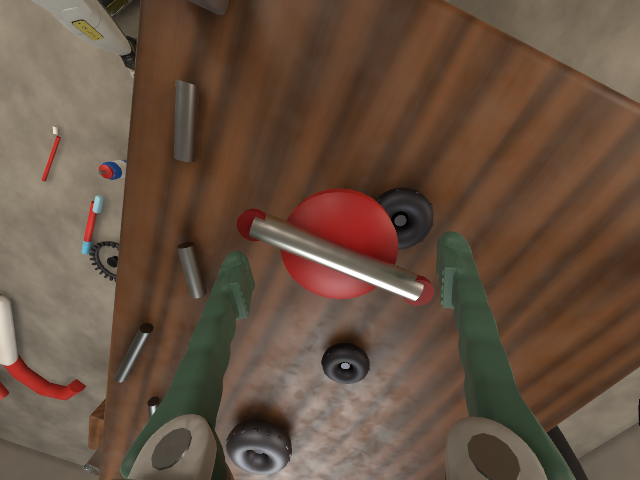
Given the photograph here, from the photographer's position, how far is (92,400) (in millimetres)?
1825

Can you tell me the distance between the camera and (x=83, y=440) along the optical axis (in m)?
2.061

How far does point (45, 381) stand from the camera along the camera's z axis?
1.771 metres

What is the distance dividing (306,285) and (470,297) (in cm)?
11.9

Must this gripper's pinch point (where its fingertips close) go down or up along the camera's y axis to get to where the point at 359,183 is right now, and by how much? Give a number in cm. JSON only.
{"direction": "up", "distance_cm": 7.6}

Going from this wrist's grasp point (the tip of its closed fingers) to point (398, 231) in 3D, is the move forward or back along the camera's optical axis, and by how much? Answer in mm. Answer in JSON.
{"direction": "forward", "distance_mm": 94}

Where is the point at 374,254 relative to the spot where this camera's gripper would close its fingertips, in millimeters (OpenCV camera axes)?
(25, -5, 4)

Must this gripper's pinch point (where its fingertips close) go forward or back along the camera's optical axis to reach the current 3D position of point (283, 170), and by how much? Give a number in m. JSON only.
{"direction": "forward", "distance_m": 0.099}

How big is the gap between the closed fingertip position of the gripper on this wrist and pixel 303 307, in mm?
189

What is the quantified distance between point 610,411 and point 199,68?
233.4cm

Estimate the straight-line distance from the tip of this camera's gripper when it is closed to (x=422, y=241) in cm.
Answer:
13.7

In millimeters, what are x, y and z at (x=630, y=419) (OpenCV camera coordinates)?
(1711, 989, 1400)

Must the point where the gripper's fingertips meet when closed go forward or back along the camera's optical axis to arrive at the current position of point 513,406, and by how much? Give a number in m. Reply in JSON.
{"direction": "back", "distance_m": 0.110}

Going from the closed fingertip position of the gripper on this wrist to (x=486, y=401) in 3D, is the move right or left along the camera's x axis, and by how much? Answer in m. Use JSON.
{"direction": "right", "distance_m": 0.031}

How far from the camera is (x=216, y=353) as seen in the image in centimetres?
10.7

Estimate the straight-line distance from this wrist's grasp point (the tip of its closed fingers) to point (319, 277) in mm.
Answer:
24

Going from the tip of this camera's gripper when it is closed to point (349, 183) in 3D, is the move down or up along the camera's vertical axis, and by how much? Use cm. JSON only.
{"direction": "up", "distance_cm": 7.6}

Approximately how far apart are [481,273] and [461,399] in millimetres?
221

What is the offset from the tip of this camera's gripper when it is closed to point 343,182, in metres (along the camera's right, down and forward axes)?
(0.012, -0.077, 0.098)

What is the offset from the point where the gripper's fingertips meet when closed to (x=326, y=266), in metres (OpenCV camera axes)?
(-0.009, 0.003, 0.001)
